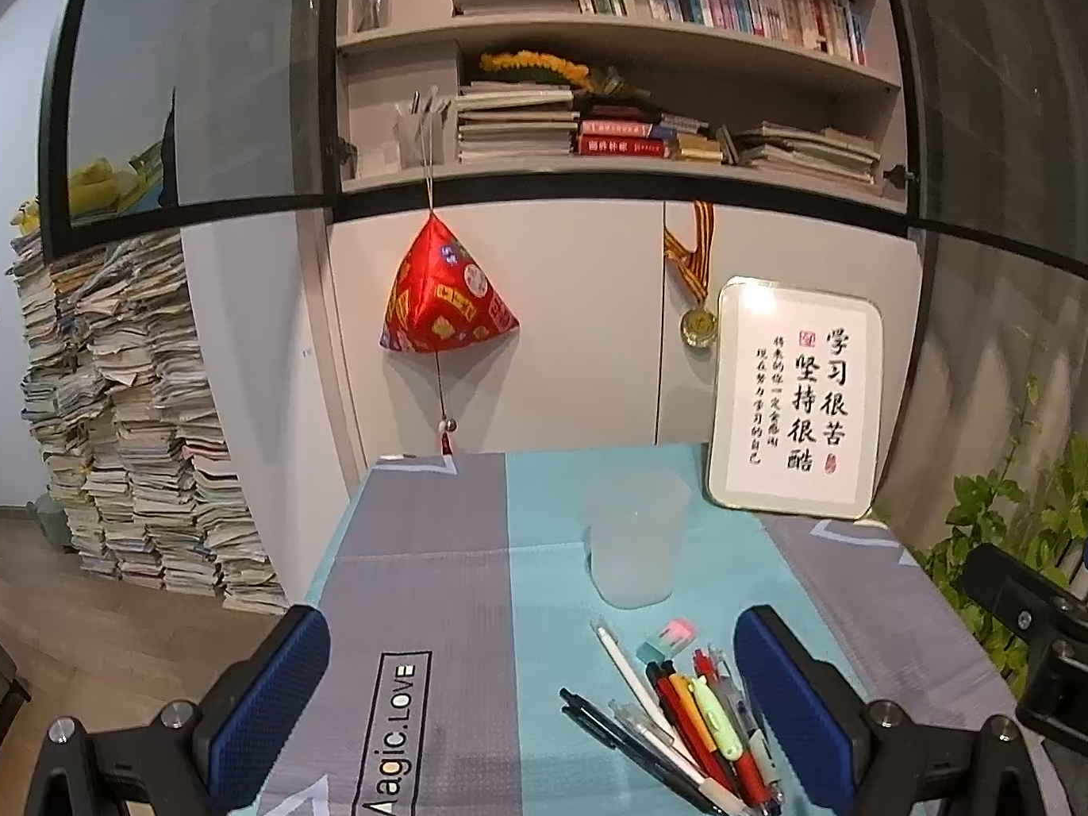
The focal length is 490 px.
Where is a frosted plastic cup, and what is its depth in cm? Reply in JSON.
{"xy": [635, 509], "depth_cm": 33.2}
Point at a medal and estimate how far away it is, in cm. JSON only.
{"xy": [696, 323], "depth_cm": 71.6}
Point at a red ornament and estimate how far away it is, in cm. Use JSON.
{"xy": [445, 305], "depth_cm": 57.7}
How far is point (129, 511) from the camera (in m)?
0.95
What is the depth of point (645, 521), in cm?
33.1
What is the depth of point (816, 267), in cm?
66.9
